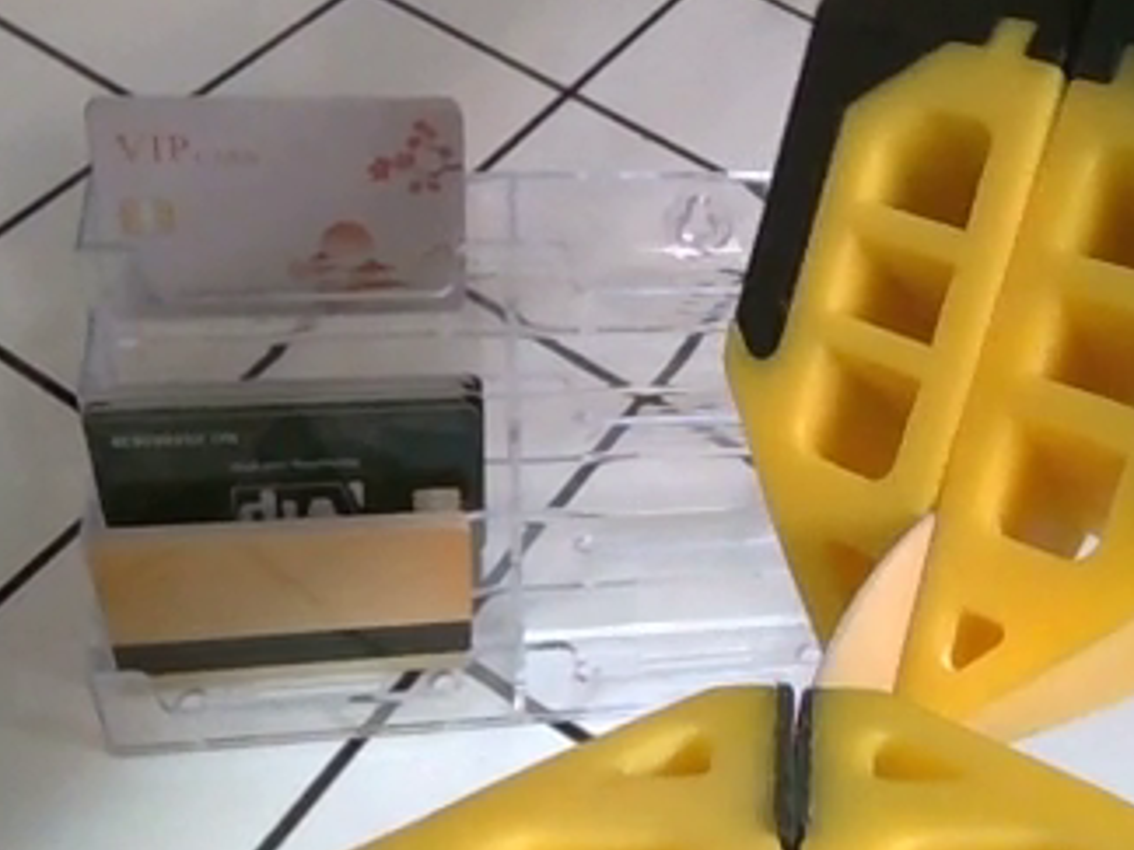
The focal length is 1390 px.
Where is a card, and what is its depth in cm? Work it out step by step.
Position in the image: (239, 197)
Endpoints: (92, 199), (463, 199)
Span in the image = 463 - 92 = 371 px
Physical span ~ 8.5 cm
Depth = focal length * physical span / span in the image = 1390 * 8.5 / 371 = 31.8 cm
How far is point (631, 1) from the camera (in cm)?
55.8
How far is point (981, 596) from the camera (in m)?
0.120
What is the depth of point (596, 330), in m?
0.443
